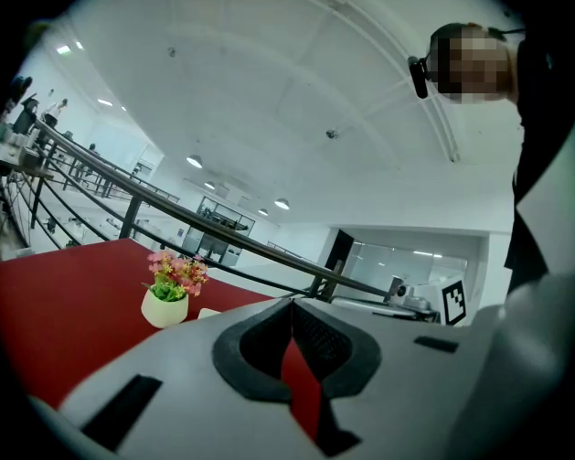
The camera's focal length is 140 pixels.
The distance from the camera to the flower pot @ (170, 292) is 0.25 metres.
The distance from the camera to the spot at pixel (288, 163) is 4.18 metres.
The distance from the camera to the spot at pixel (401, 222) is 2.04 metres.
